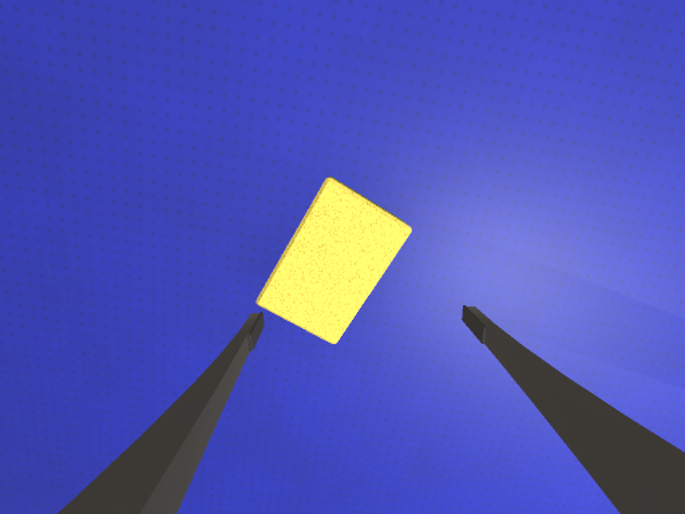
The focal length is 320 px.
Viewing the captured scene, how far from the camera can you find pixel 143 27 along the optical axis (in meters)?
0.177

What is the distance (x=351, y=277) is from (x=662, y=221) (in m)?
0.210

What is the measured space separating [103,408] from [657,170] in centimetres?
42.0

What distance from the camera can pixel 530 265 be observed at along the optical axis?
218mm

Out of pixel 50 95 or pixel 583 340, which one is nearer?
pixel 50 95

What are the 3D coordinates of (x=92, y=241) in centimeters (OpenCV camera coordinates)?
(-16.3, -1.0, 20.9)

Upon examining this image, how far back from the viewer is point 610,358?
0.781 feet

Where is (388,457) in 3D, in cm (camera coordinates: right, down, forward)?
(3.8, 16.3, 26.1)

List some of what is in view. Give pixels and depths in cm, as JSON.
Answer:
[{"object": "sponge", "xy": [333, 261], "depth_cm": 18.4}]

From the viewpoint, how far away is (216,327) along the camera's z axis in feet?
0.746

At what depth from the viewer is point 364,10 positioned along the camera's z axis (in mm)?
176

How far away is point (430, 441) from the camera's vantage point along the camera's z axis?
0.843 feet

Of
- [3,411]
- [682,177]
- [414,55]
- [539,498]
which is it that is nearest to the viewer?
[414,55]

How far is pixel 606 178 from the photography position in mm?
202

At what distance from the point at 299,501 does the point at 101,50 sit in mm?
352

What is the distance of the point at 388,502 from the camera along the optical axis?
0.274 metres

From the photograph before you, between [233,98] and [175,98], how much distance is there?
1.32 inches

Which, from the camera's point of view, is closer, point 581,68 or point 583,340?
point 581,68
